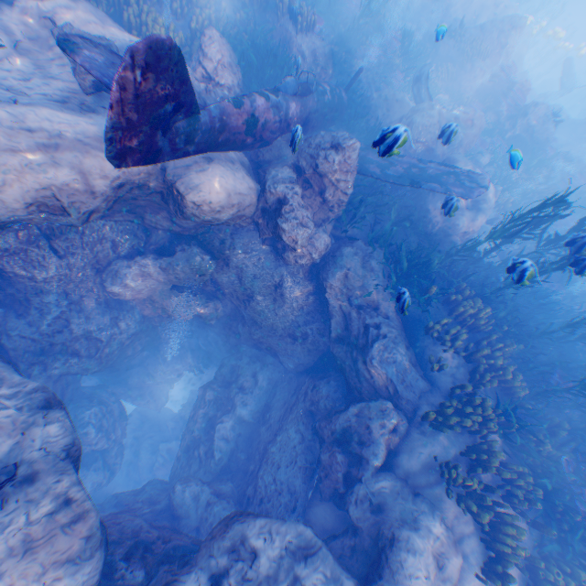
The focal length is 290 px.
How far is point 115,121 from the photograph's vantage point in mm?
3980

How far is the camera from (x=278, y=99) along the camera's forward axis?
7.59 m

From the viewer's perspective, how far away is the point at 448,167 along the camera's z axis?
10.1m

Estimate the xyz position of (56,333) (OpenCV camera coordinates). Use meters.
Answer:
(-6.63, 1.14, 8.20)

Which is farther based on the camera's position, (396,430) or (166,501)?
(166,501)

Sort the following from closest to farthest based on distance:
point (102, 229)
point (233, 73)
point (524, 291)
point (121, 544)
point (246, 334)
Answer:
1. point (121, 544)
2. point (102, 229)
3. point (233, 73)
4. point (246, 334)
5. point (524, 291)

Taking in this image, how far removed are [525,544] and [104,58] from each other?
1403 cm

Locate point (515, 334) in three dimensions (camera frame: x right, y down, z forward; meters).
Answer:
(7.48, 1.40, 9.87)

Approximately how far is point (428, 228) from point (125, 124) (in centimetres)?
1049

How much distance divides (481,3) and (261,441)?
33.3m

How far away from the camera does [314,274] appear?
9539 millimetres

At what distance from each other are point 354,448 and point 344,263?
5.04 metres

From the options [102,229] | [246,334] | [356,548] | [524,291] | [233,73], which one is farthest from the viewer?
[524,291]

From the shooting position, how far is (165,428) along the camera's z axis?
1669 centimetres

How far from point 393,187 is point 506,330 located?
251 inches

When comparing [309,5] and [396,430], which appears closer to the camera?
[396,430]

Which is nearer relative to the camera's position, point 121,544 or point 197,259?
point 121,544

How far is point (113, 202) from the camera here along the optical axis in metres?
6.54

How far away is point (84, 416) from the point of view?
10.8m

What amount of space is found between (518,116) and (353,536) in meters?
22.2

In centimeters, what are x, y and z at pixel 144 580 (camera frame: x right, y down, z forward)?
(-271, 522, 533)

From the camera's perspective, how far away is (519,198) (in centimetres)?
1617

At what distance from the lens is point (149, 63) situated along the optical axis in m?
3.90
